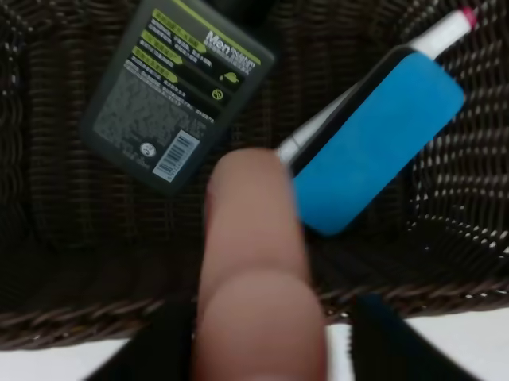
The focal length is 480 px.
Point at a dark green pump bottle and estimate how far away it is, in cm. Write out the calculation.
Location: (176, 88)
Endpoints: (123, 37), (240, 112)
Apparent size = sqrt((240 - 123)^2 + (112 - 37)^2) = 139 px
Real size: about 5.7 cm
Depth = focal length * real size / apparent size = 480 * 5.7 / 139 = 19.7 cm
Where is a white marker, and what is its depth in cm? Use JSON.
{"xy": [445, 24], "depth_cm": 25.6}
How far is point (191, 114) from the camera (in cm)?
21.8
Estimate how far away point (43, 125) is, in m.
0.273
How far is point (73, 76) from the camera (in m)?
0.278
